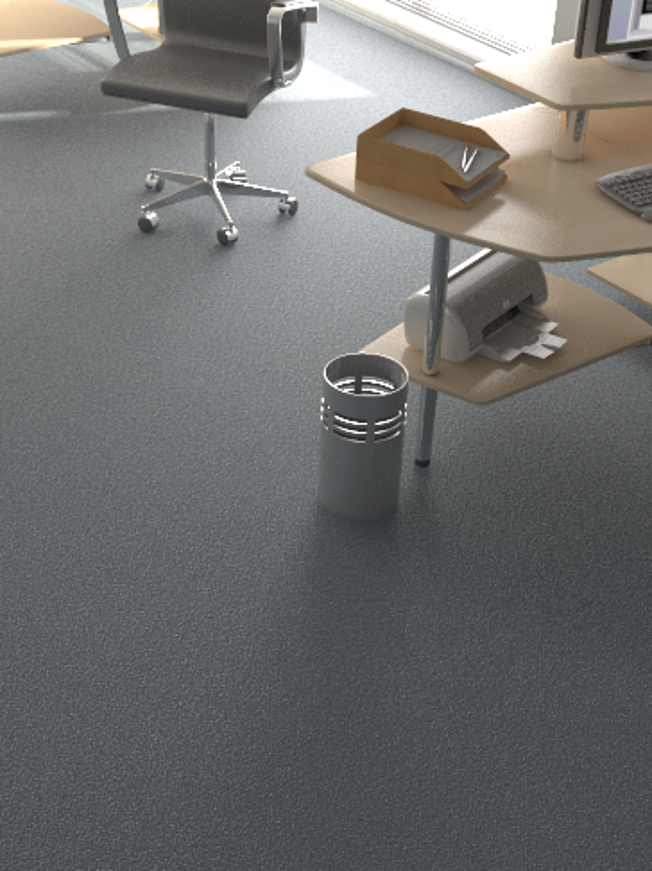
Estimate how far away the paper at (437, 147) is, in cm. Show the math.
Edges: (381, 139), (490, 168)
Actual span ≈ 27.9 cm
Span in pixels = √((490 - 381)² + (168 - 139)²) = 113 px
Focal length ≈ 1590 px
Distance = focal length · actual span / span in pixels = 1590 · 27.9 / 113 = 392.6 cm
